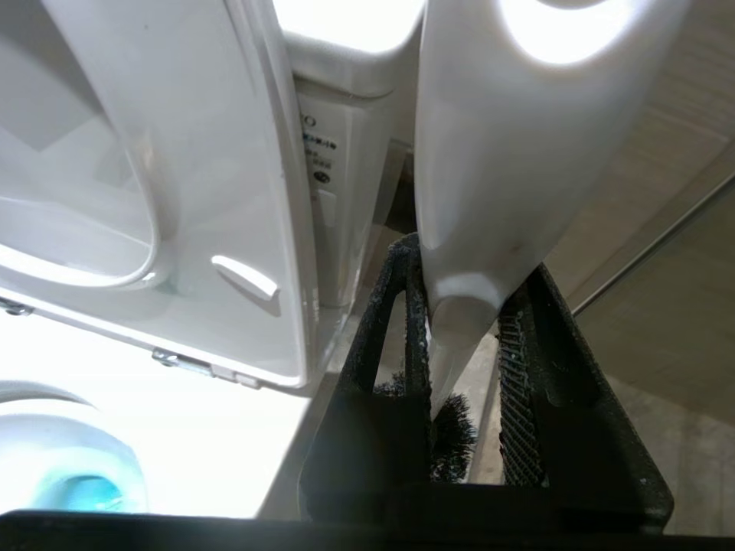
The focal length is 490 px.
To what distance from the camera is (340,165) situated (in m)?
0.27

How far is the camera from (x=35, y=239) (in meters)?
0.38

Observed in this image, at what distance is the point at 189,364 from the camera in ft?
1.46

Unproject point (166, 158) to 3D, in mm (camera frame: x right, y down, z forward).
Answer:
(-94, -55, 242)

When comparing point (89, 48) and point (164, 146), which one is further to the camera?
point (164, 146)

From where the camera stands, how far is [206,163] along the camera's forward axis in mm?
239

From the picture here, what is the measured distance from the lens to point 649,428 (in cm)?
85.9

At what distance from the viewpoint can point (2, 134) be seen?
12.30 inches

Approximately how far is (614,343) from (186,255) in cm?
69.7

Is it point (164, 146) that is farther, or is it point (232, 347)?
point (232, 347)

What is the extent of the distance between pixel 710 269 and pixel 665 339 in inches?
7.45

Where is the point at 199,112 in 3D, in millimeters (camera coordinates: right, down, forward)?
(-70, -69, 216)

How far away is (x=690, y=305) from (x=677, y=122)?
30.6 centimetres

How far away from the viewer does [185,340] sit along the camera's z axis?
0.41 meters

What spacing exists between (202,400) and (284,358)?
110mm

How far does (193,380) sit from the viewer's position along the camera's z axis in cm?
45.2

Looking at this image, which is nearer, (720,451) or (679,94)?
(679,94)
